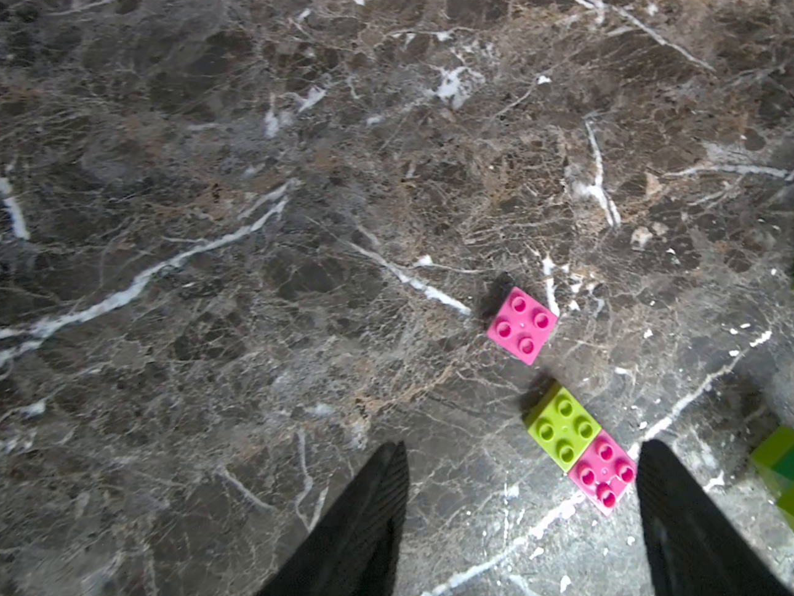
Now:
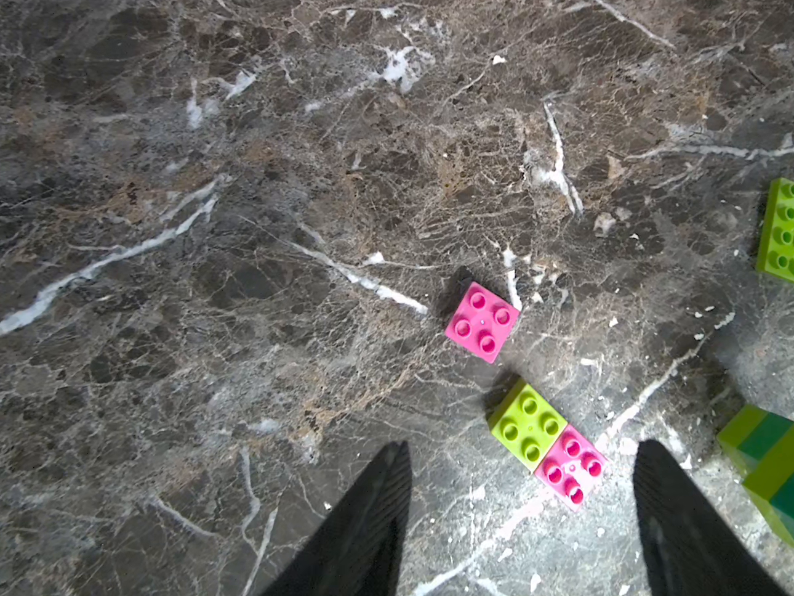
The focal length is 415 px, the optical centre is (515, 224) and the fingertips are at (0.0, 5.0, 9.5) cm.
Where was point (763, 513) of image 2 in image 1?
out of view
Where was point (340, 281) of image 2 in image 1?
[392, 280]
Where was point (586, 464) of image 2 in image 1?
[619, 470]
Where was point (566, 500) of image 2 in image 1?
[598, 504]
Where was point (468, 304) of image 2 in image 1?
[509, 307]
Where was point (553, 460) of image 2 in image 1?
[586, 462]
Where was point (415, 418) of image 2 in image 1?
[455, 413]
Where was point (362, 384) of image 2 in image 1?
[408, 378]
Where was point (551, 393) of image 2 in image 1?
[586, 399]
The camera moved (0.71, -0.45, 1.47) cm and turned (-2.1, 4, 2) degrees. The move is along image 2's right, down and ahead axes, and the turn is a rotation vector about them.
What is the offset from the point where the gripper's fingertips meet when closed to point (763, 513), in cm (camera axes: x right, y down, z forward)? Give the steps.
Same point in image 1: out of view, so can't triangulate
Depth ≈ 22.0 cm
Right of the camera ≈ 13.2 cm
Down from the camera ≈ 14.4 cm
Offset = (right, down, depth) − fingertips = (13.2, 14.4, 22.0) − (0.0, 5.0, 9.5) = (13.2, 9.4, 12.5) cm
Between the fingers? no
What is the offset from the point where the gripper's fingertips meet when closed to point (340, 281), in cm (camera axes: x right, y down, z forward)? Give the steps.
Same point in image 1: (392, 280)
Lens distortion: small
Corrected for the turn = (392, 280) rotated by (2.1, -4, -2) degrees = (362, 271)
Disparity in x = 362 − 340 = 22 px
Pixels from centre = 362 − 515 = -153 px
Depth = (focal length × move right − pixels from centre × move ahead) / disparity = (415 × 0.71 − (-153) × 1.47) / 22 = (294.65 − (-224.91)) / 22 = 519.56 / 22 = 23.6 cm
Right of the camera ≈ -9.9 cm
Down from the camera ≈ 3.0 cm
Offset = (right, down, depth) − fingertips = (-9.9, 3.0, 23.6) − (0.0, 5.0, 9.5) = (-9.9, -2.0, 14.1) cm
Between the fingers? no
